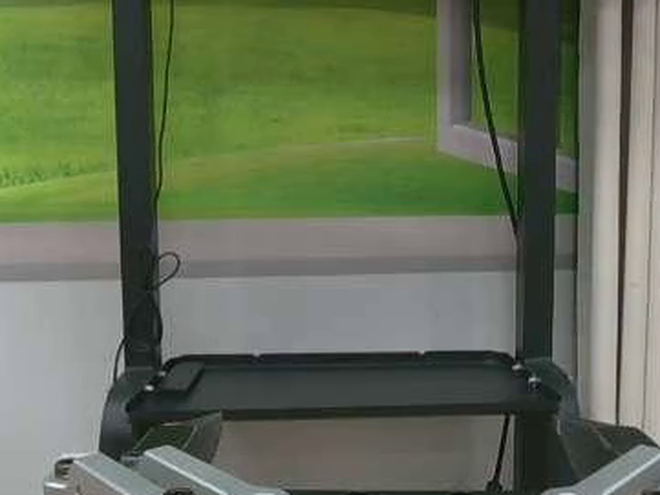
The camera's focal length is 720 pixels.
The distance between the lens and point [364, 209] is 106.5 centimeters.
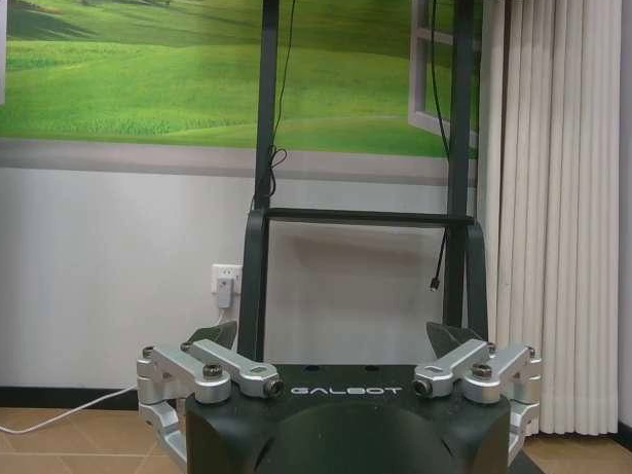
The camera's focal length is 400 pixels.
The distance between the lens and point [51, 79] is 114.8 centimeters.
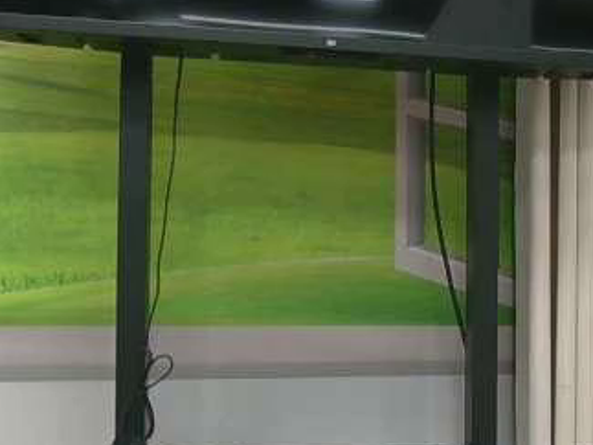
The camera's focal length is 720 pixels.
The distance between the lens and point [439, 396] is 120.2 centimeters.
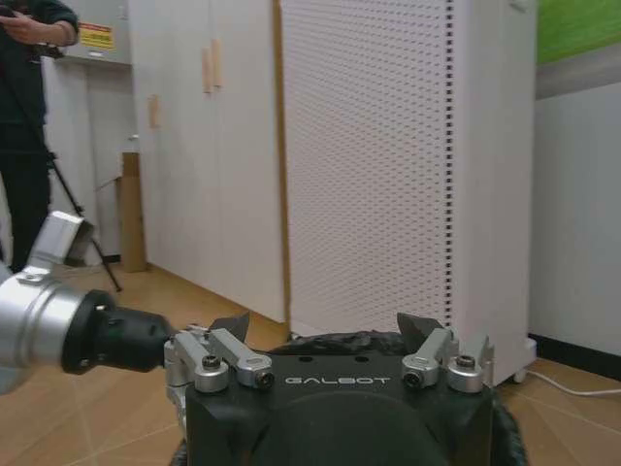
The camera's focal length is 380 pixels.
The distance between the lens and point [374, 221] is 83.0 centimeters.
